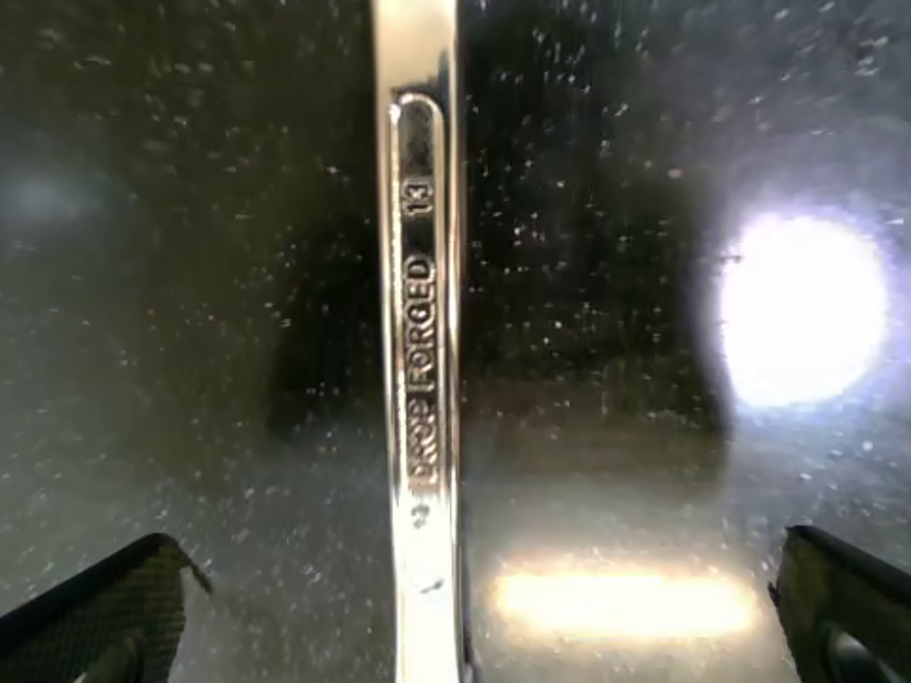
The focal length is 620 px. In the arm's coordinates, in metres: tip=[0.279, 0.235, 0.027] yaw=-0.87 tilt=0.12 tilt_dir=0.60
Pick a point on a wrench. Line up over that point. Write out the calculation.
Wrench: pixel (422, 325)
Spot straight below the gripper: (473, 486)
Offset right in the image ≈ -0.009 m
Offset up in the image ≈ 0.033 m
Image right, in the arm's axes = (cos(yaw), sin(yaw)) = (cos(-0.87), sin(-0.87)) = (0.645, -0.764)
Image up, in the arm's axes = (-sin(yaw), cos(yaw)) = (0.764, 0.645)
Move = offset right × image right + offset up × image up = -0.009 × (0.645, -0.764) + 0.033 × (0.764, 0.645) = (0.019, 0.028) m
New position = tip + move = (0.279, 0.235) + (0.019, 0.028) = (0.298, 0.263) m
Distance to move = √(0.019² + 0.028²) = 0.034 m
Lined up to begin with (within 0.02 m)? 0.034 ≥ 0.02, so no
